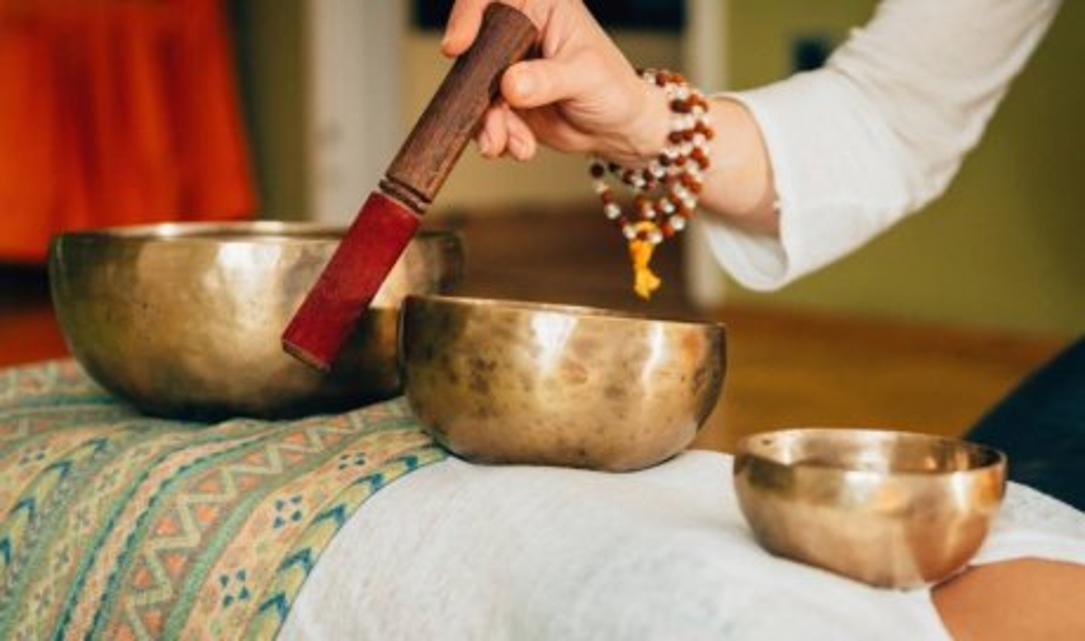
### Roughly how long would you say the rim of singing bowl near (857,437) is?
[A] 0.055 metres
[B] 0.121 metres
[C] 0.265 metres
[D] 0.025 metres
B

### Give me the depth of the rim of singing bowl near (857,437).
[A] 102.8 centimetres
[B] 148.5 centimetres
A

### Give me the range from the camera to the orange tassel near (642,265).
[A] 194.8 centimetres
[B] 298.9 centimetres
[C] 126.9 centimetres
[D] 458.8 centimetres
C

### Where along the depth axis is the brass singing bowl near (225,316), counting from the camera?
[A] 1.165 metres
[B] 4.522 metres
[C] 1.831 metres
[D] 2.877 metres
A

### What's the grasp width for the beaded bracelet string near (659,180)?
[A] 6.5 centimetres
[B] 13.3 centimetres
A

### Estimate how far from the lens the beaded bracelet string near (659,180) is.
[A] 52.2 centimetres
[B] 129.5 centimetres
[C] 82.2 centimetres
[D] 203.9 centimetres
B

